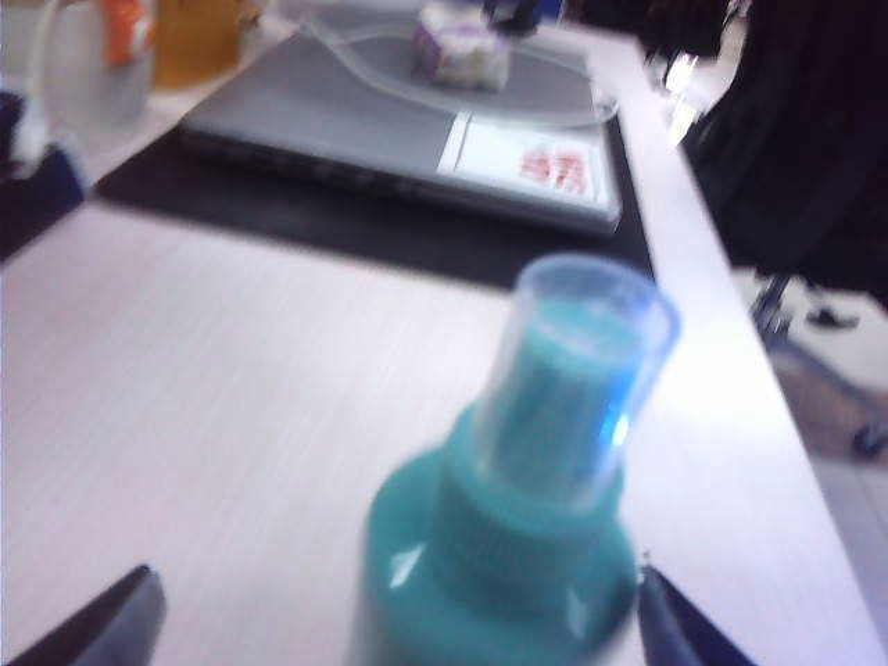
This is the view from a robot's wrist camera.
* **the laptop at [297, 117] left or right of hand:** left
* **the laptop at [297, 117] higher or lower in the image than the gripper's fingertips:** higher
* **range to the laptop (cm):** 32.9
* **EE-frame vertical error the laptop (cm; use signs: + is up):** 1.9
